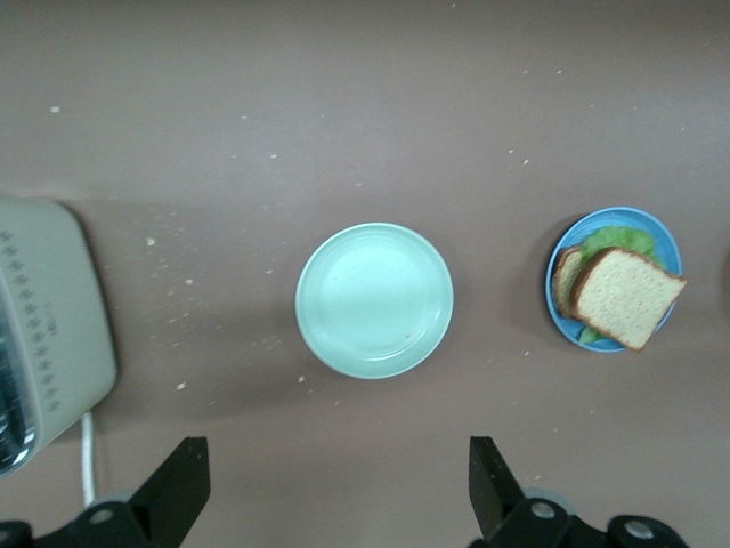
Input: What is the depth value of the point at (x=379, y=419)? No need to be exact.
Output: 60 centimeters
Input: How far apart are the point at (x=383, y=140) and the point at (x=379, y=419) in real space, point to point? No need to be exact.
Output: 37 centimeters
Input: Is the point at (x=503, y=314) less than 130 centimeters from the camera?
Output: Yes
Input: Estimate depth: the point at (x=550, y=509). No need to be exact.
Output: 10 centimeters
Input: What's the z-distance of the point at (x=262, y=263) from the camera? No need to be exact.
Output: 55 centimeters
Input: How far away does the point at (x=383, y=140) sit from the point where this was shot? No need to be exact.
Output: 55 centimeters
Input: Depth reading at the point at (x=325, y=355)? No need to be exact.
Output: 56 centimeters
